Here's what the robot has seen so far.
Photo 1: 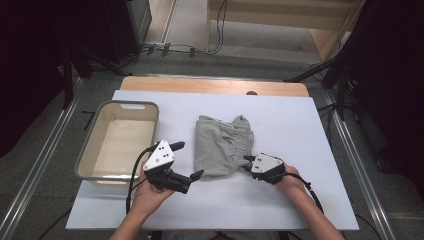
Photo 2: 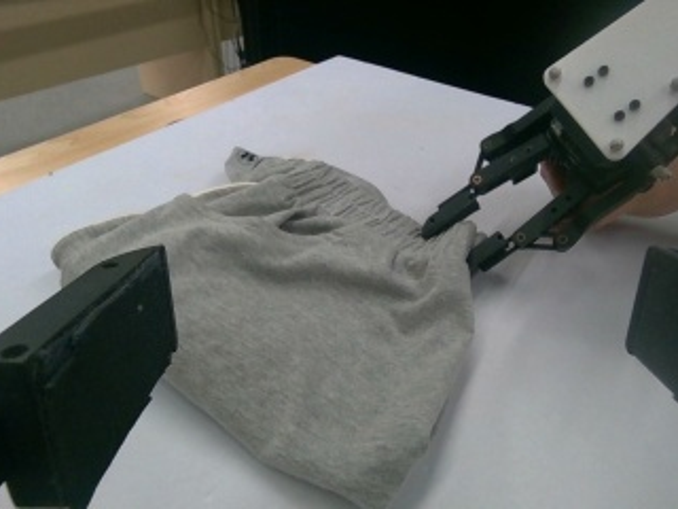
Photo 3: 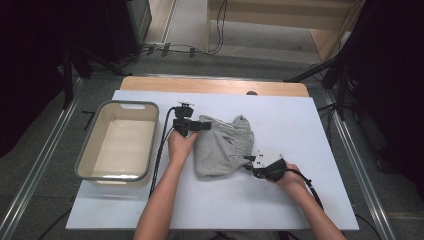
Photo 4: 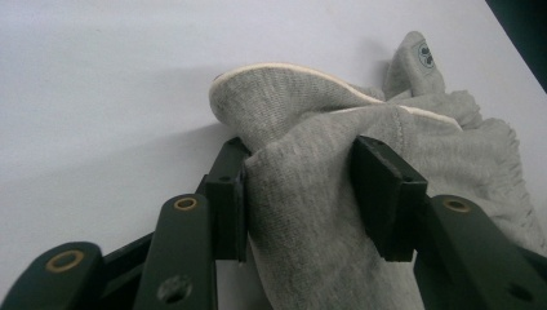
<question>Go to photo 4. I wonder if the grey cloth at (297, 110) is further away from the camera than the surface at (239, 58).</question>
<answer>No</answer>
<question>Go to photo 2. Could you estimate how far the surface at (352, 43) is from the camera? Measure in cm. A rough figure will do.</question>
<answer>127</answer>
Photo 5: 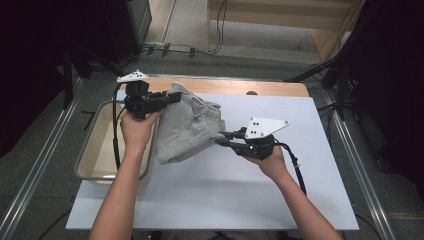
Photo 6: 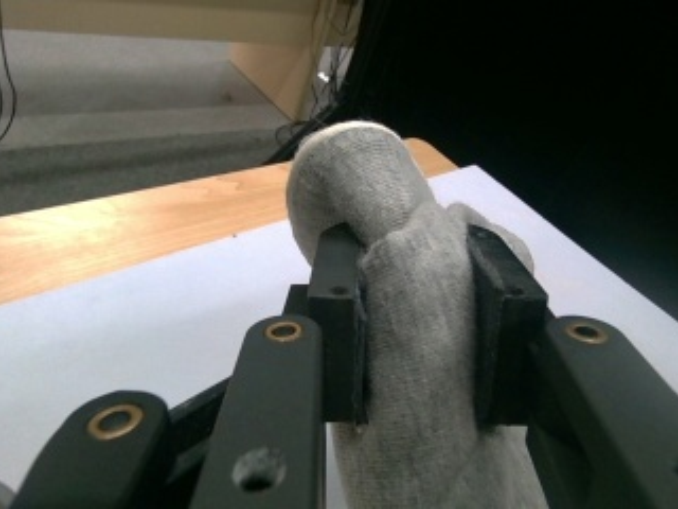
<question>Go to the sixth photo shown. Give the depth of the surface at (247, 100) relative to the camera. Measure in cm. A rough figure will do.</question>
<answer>203</answer>
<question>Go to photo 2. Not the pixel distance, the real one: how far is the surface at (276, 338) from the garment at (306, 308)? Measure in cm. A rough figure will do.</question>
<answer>3</answer>
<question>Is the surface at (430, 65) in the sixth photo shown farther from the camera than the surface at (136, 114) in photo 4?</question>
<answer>Yes</answer>
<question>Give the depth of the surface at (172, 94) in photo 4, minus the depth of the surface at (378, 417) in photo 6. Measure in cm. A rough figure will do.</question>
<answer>3</answer>
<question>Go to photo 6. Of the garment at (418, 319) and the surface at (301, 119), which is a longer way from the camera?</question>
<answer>surface at (301, 119)</answer>
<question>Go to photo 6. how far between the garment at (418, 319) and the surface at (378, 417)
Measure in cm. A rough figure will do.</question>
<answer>2</answer>
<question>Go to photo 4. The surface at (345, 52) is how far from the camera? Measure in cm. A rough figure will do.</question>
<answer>19</answer>
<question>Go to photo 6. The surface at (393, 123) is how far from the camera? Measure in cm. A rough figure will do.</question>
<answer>153</answer>
